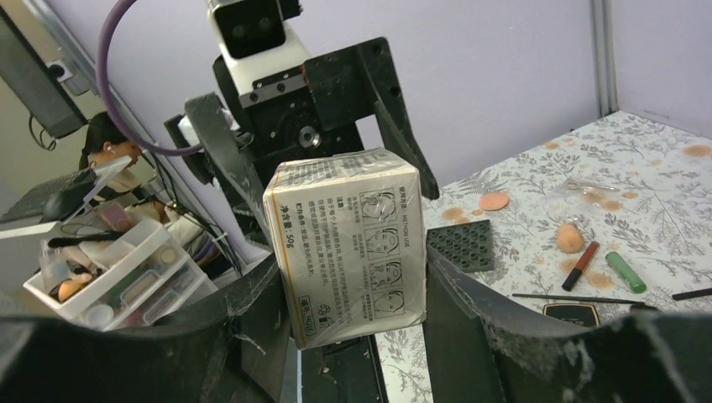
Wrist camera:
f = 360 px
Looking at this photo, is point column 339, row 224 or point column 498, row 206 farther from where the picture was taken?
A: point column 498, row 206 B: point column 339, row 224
A
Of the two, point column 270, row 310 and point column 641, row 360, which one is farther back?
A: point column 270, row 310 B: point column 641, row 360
A
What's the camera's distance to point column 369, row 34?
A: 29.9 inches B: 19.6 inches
A
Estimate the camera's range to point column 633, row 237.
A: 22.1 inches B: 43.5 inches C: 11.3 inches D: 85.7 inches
A
